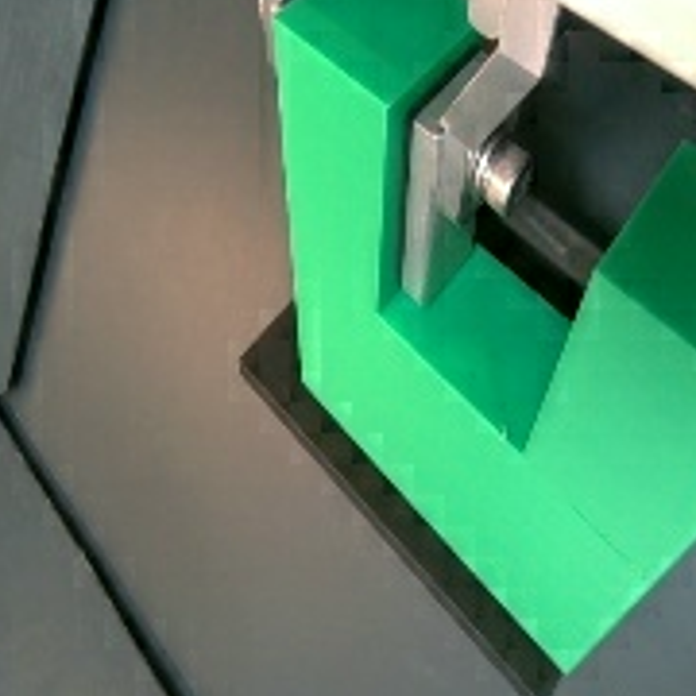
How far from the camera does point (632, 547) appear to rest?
115 mm

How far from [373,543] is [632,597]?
0.115 meters

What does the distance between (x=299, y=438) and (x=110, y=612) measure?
166mm

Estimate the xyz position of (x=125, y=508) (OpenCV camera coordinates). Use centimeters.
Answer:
(-11.1, 6.0, 29.9)

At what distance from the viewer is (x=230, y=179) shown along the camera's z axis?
24.6 centimetres

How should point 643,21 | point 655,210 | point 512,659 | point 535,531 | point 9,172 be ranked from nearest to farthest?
point 643,21
point 655,210
point 535,531
point 512,659
point 9,172

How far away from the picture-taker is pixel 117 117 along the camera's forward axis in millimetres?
277

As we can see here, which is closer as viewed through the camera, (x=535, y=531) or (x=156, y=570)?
(x=535, y=531)

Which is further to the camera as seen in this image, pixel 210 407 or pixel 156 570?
pixel 156 570

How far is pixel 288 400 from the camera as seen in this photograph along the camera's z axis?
0.623ft

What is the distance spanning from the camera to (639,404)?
0.096m

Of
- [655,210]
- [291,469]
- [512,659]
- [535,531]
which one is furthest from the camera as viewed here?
[291,469]

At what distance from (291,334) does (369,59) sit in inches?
4.18

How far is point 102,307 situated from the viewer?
294mm

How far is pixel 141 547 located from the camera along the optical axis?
29.5 centimetres

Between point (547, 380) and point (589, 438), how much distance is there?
0.089 feet

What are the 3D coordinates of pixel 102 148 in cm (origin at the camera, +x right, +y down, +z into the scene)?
(-11.7, -7.1, 28.4)

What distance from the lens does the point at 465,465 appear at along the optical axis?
0.480 ft

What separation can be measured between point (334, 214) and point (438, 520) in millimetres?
77

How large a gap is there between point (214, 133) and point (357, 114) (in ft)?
0.499

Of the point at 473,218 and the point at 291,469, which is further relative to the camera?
the point at 291,469

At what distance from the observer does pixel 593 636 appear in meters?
0.142

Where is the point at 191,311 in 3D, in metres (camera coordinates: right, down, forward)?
(-0.069, -0.012, 0.263)
